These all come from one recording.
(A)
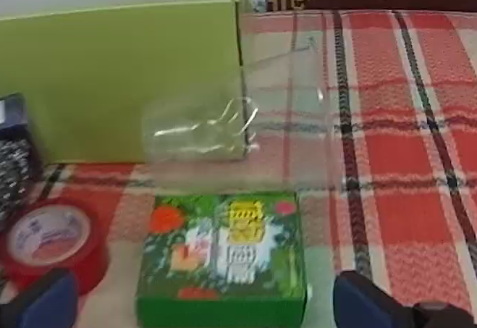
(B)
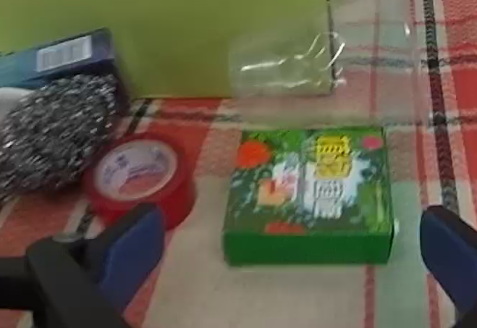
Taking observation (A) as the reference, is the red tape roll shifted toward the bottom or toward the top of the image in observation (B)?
toward the top
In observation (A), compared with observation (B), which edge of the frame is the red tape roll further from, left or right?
right
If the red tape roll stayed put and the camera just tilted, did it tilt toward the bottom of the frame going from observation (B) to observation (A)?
no
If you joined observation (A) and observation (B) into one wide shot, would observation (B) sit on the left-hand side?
yes
